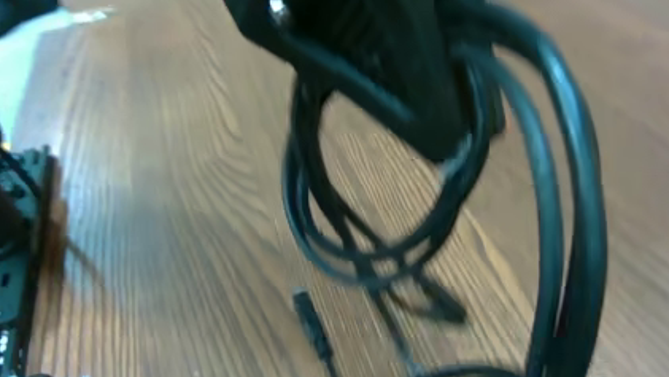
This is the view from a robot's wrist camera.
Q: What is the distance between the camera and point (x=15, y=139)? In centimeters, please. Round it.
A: 62 cm
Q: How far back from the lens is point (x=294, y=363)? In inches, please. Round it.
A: 14 in
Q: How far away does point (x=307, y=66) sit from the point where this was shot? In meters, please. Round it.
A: 0.15 m
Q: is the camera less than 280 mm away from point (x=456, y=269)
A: no
